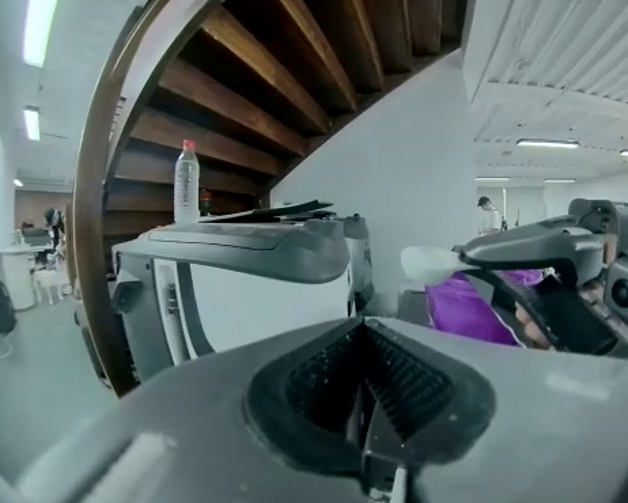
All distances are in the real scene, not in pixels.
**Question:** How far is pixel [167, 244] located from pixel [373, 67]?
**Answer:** 140.2 centimeters

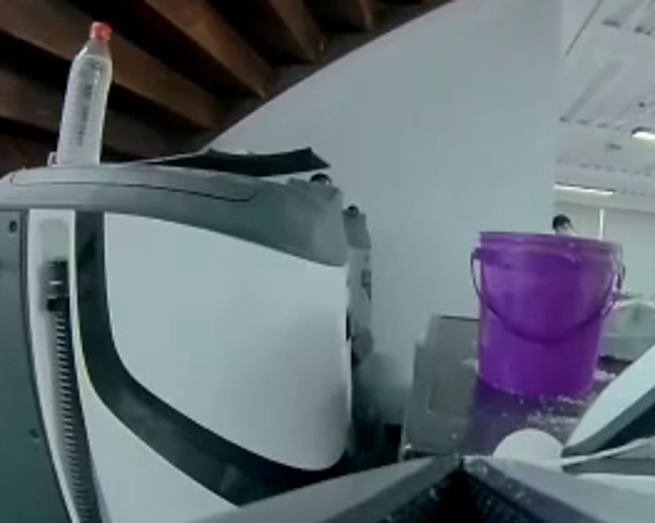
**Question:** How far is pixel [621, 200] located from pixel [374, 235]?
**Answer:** 394.7 centimeters

